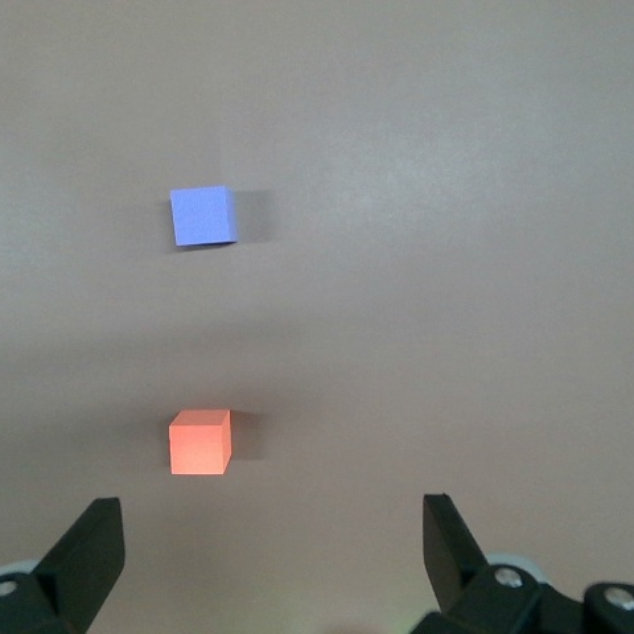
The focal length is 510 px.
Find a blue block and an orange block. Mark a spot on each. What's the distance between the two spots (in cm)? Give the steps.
Blue block: at (202, 210), depth ≈ 54.9 cm
Orange block: at (200, 432), depth ≈ 58.9 cm
Difference across the image ≈ 24.8 cm
Depth difference = 58.9 − 54.9 = 4.0 cm
Straight-line distance = √(difference across the image² + depth difference²) = √(24.8² + 4.0²) = 25.1 cm
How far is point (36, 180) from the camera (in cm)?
60.9
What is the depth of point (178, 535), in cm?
68.0
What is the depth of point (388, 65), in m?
0.581
